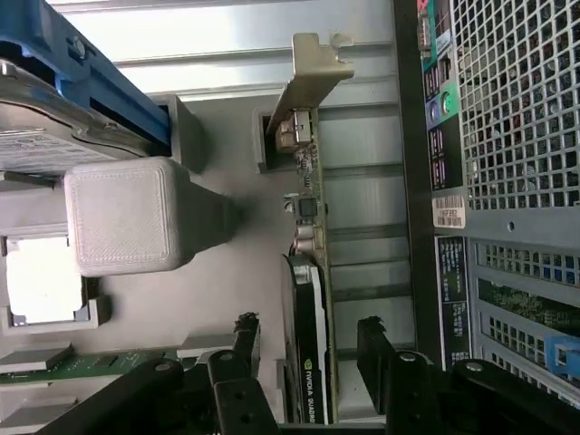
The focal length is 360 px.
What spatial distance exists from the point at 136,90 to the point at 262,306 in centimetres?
14.4

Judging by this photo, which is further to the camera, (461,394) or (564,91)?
(564,91)

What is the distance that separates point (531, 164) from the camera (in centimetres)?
13.3

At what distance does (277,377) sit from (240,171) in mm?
127

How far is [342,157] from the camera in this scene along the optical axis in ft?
0.77

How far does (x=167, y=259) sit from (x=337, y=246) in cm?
16.0

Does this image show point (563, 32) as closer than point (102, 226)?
No

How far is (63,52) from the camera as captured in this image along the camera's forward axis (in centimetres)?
9.5

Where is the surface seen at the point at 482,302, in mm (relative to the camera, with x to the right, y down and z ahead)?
(112, 46, 205)

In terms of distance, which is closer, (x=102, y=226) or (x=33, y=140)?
(x=102, y=226)

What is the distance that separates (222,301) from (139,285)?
5.3 cm

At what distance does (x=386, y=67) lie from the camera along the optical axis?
231mm

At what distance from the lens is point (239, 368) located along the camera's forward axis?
9.8cm

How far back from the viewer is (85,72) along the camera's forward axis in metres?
0.11

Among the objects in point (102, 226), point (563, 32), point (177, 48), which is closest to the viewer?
point (102, 226)

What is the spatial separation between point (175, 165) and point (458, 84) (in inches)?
5.99

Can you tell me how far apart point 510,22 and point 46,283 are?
0.872 feet

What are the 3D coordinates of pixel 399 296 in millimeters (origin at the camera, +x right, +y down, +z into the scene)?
(72, 49, 234)

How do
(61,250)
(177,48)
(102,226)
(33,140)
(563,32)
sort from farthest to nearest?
(177,48) → (61,250) → (33,140) → (563,32) → (102,226)

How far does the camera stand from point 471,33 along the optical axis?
160 millimetres

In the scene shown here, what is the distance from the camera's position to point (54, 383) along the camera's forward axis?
222 mm

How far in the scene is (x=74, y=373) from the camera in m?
0.20

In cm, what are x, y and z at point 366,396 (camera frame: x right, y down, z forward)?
(5.2, 11.7, 23.7)
